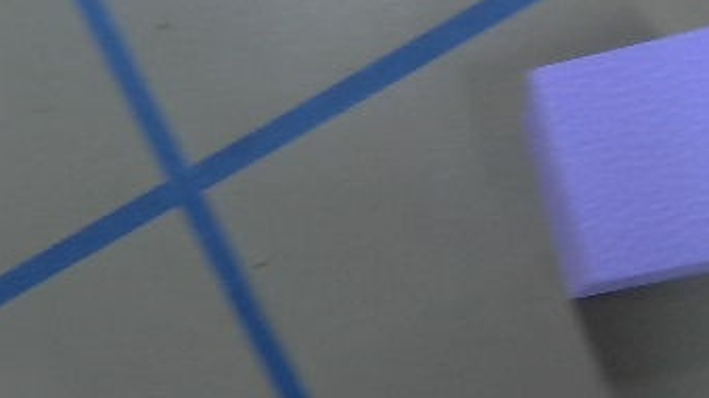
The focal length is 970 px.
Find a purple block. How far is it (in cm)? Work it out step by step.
Location: (670, 147)
Opposite edges: (647, 42), (702, 270)
Span in pixels = sqrt((702 - 647)^2 + (270 - 42)^2) = 235 px
True span: about 6.3 cm
Distance = focal length * true span / span in pixels = 970 * 6.3 / 235 = 26.0 cm
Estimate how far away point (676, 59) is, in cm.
25.8
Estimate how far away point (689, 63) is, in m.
0.257
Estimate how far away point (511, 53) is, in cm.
32.7
